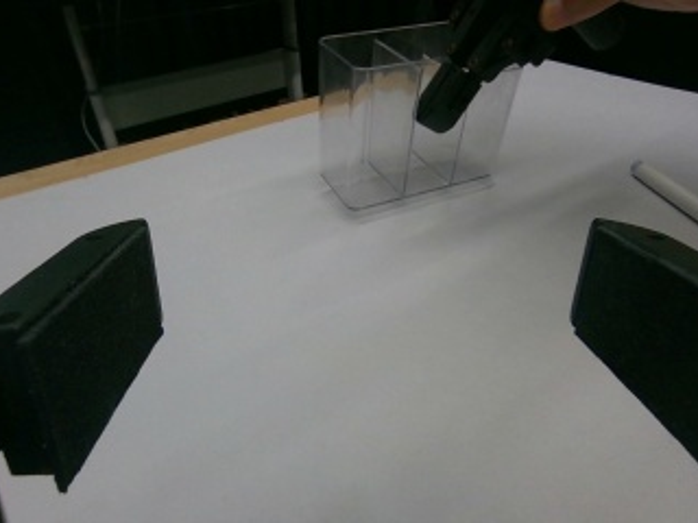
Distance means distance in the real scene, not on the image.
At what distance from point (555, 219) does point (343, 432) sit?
0.229 m

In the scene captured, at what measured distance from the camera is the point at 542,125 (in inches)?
18.93

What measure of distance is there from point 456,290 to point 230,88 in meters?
1.797

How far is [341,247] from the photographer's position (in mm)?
323

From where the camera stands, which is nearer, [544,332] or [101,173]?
[544,332]

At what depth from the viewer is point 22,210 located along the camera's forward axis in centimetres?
37.2

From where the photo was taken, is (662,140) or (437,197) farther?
(662,140)

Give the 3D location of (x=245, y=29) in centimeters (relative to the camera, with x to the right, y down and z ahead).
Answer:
(-46.0, -103.0, 207.8)

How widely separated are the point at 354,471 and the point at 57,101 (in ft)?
6.332

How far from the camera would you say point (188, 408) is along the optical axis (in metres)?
0.221

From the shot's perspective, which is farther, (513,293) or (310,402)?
(513,293)

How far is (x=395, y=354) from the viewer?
0.805ft

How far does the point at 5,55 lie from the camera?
154.2cm

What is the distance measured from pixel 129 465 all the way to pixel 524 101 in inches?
20.60

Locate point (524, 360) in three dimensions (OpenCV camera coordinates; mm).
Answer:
(88, 50, 240)

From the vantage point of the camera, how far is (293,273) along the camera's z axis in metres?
0.302

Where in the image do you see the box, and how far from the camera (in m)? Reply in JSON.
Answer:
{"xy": [378, 120], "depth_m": 0.311}

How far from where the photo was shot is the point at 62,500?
186mm
